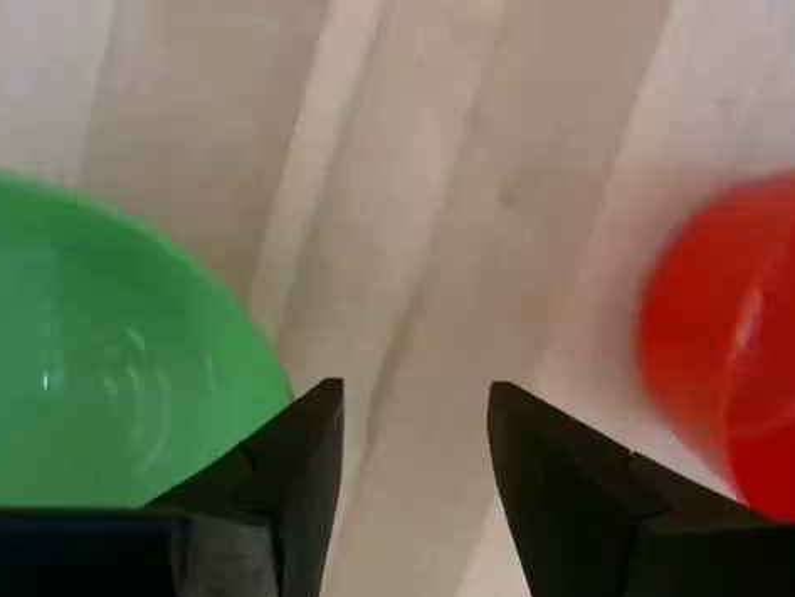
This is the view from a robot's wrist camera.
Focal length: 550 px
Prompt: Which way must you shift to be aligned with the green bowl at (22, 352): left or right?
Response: For the green bowl at (22, 352), it's left.

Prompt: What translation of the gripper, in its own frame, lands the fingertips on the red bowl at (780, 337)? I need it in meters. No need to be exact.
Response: Go 0.14 m right, 0.02 m down and 0.09 m forward.

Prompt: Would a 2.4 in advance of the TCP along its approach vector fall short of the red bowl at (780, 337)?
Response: yes

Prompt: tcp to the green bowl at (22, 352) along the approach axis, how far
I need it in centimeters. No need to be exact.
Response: Something like 4 cm.

